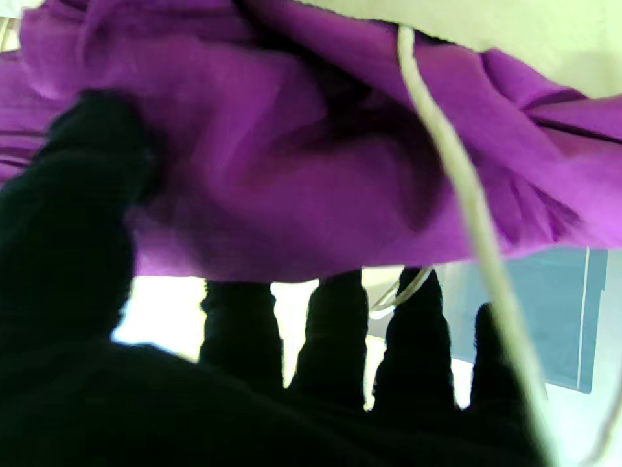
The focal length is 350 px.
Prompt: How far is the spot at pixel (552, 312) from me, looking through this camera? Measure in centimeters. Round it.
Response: about 48cm

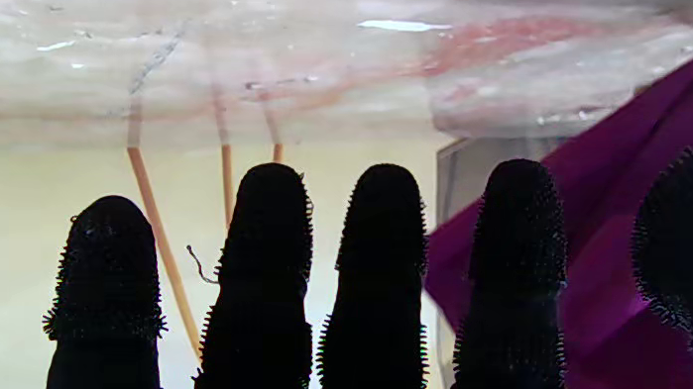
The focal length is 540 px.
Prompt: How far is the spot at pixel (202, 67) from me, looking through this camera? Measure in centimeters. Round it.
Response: about 28cm

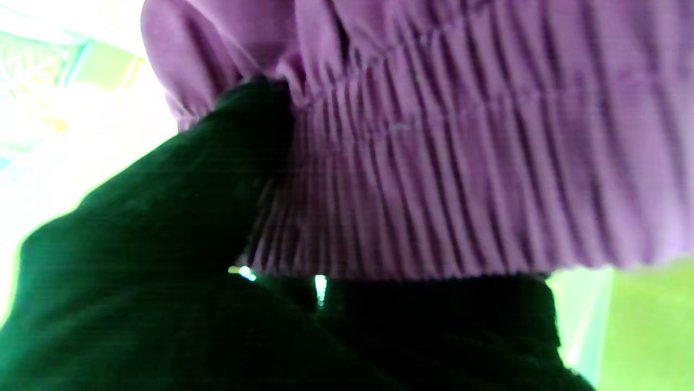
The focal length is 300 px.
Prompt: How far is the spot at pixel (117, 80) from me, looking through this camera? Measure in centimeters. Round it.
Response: about 54cm

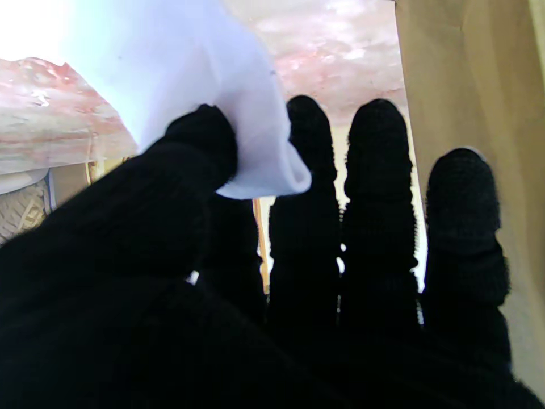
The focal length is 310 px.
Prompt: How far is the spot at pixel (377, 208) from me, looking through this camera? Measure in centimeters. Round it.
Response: about 10cm

